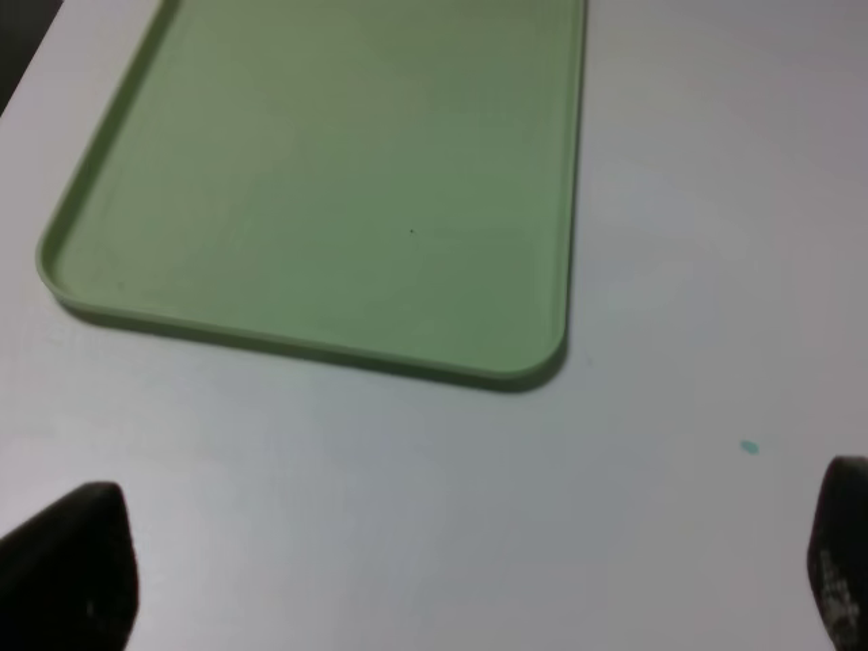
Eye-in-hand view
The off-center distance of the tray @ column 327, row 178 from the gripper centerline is sixty-five millimetres left.
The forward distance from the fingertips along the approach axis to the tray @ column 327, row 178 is three hundred fifty-eight millimetres.
